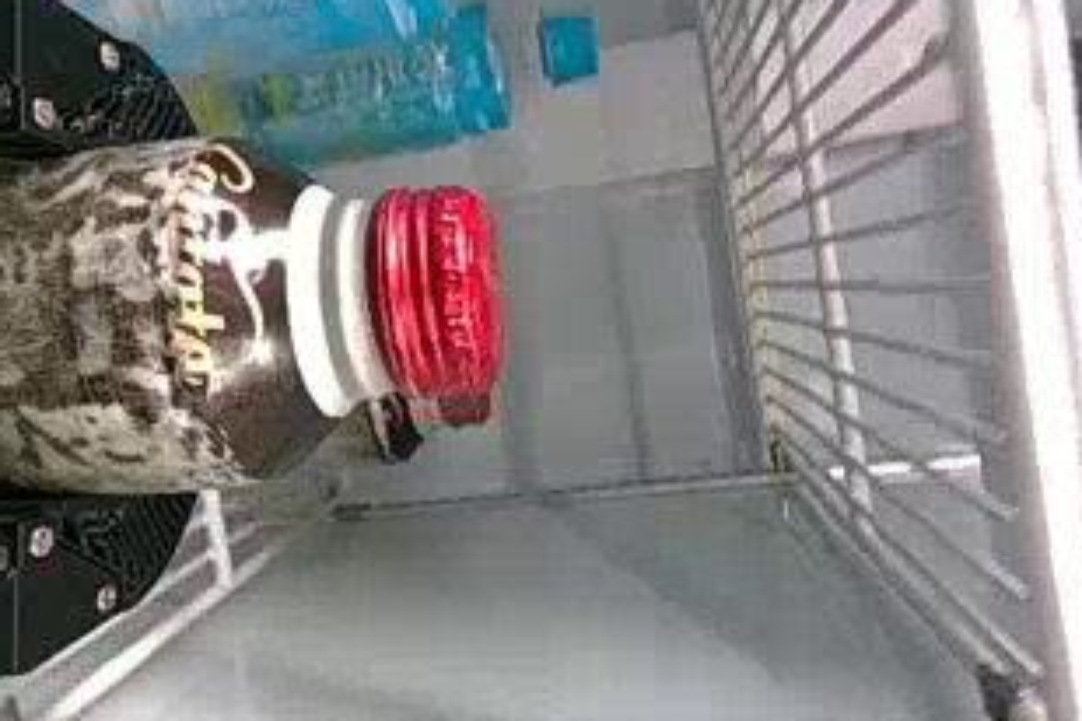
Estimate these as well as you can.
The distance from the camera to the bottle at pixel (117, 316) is 4.6 inches.
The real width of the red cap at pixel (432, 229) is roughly 0.9 inches.
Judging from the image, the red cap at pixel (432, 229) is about 1.4 inches long.
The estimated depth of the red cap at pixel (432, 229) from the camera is 5.2 inches.
